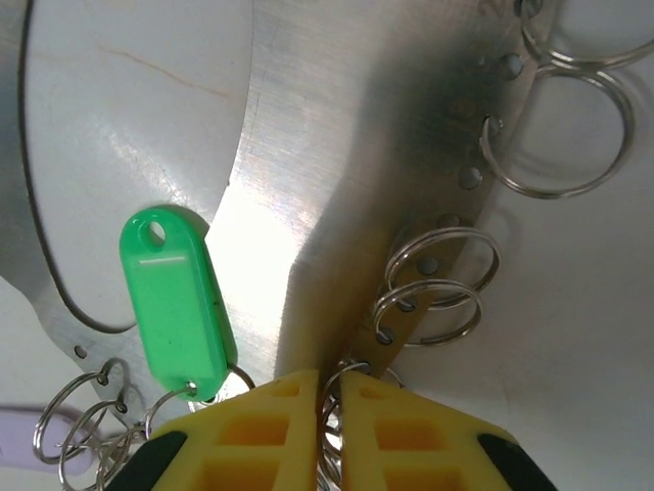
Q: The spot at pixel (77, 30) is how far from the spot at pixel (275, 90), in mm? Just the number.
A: 43
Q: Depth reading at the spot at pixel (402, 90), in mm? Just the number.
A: 74
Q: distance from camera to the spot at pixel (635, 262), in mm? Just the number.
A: 77
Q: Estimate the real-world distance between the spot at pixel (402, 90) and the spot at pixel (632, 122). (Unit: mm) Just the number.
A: 40
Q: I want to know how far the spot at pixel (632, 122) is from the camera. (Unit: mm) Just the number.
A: 70
